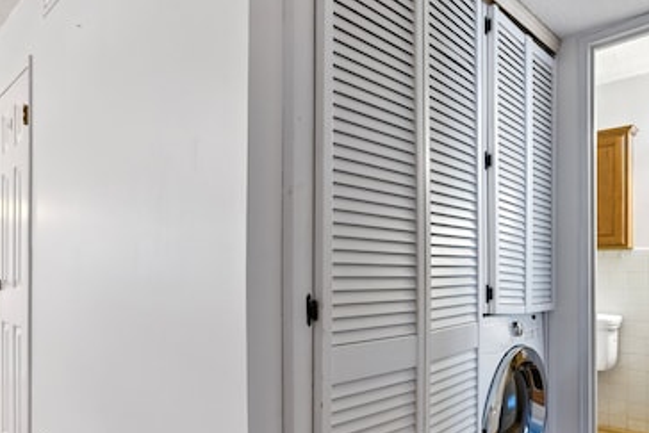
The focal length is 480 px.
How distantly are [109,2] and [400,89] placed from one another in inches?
37.6

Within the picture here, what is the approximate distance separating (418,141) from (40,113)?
1.61 meters

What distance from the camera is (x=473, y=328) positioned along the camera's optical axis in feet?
5.13

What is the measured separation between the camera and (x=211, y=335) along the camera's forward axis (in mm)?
1032

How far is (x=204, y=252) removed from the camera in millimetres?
1078

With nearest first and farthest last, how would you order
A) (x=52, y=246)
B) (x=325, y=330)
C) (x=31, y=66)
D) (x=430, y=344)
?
(x=325, y=330), (x=430, y=344), (x=52, y=246), (x=31, y=66)

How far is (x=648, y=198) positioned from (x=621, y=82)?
83 centimetres

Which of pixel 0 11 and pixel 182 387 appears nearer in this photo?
pixel 182 387

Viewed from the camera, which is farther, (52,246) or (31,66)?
(31,66)

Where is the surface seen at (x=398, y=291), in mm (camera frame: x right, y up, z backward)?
(190, -200, -1233)

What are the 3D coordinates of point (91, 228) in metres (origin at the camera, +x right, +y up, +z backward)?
(-0.77, -0.05, -1.57)

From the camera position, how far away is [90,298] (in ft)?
5.12

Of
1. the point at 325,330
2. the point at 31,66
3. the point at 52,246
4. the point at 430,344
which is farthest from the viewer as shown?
the point at 31,66

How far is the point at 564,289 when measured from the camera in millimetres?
2180

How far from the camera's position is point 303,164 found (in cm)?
103

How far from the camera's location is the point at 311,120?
41.8 inches

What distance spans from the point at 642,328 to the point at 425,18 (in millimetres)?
2833

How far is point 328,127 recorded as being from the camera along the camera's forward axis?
1.08 meters

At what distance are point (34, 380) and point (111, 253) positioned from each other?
3.18 feet

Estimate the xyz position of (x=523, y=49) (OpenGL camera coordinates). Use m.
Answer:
(0.80, 0.66, -2.09)

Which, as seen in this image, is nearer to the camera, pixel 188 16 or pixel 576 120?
pixel 188 16

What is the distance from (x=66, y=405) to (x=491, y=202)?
1.72 meters

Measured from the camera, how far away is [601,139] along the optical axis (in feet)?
11.1
